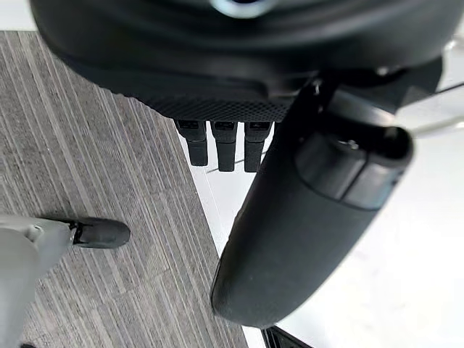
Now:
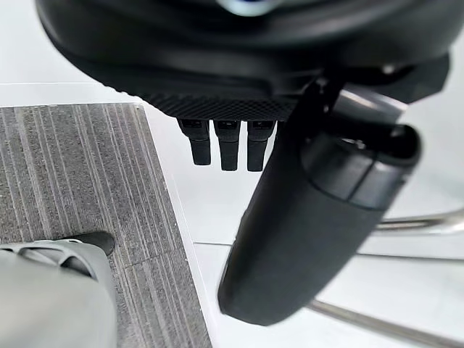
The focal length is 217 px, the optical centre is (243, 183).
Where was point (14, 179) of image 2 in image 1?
[29, 105]
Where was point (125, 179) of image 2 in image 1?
[135, 113]
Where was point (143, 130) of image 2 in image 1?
hidden
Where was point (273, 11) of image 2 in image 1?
on the gripper
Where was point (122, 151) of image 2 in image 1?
hidden
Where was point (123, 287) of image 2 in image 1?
[144, 212]
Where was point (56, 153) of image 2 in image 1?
[67, 82]
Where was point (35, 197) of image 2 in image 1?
[53, 125]
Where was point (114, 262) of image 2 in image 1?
[134, 189]
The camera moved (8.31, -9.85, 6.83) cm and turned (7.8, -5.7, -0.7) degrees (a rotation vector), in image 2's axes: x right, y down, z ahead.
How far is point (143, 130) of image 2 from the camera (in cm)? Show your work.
In image 1: hidden, so can't triangulate
Estimated depth ≈ 62.2 cm
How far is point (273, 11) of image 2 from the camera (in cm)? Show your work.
In image 1: it moves with the camera, so can't triangulate
Estimated depth ≈ 4.1 cm
